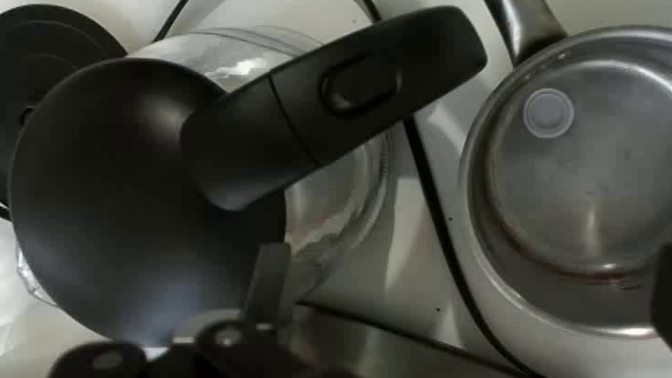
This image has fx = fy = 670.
Measured from the camera, the spot at pixel (181, 27) is 43.8 cm away.
The depth of the spot at pixel (655, 63) is 36.5 cm.
The segment joining the spot at pixel (658, 225) and the spot at pixel (155, 303) has a length of 28.9 cm.
Of the spot at pixel (155, 303) and the spot at pixel (399, 306), nearest the camera position is the spot at pixel (155, 303).
The distance between the lens and the spot at pixel (393, 22) is 26.1 cm.
From the lens, the spot at pixel (658, 225) is about 39.0 cm away.
Straight-line distance, the spot at pixel (655, 63) to the spot at pixel (393, 22): 18.4 cm.
The range from the camera to the spot at pixel (650, 53) is 35.2 cm.
